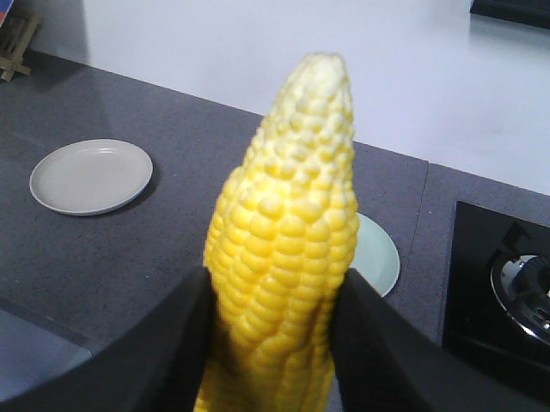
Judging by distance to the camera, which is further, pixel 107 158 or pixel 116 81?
pixel 116 81

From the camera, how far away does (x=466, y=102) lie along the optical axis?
77.2cm

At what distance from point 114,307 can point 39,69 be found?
29.13 inches

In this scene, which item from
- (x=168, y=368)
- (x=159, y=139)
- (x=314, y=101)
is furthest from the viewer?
(x=159, y=139)

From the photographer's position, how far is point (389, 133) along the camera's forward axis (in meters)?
0.869

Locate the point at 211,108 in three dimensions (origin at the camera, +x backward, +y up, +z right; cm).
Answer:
(-96.7, 19.0, -14.8)

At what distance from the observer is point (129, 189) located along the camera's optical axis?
2.418ft

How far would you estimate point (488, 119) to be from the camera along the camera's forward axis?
776 mm

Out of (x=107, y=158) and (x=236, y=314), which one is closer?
(x=236, y=314)

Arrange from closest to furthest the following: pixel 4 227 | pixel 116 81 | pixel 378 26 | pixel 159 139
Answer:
pixel 4 227
pixel 378 26
pixel 159 139
pixel 116 81

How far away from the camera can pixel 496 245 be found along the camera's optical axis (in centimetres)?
69.4

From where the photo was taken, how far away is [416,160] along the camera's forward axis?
87.2cm

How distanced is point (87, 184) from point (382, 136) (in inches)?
22.70

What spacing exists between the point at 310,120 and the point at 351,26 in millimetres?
745

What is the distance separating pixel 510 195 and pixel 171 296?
2.771 feet

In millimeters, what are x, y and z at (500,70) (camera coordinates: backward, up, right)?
(-720, 204, 376)

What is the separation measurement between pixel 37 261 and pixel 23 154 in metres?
0.279

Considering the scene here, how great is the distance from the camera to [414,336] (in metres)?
0.085

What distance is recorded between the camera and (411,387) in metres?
0.068

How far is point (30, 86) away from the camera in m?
0.987

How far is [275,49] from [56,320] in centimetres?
61.7

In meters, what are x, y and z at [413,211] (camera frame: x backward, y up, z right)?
(-0.754, -0.036, 0.242)

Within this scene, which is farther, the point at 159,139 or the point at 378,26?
the point at 159,139
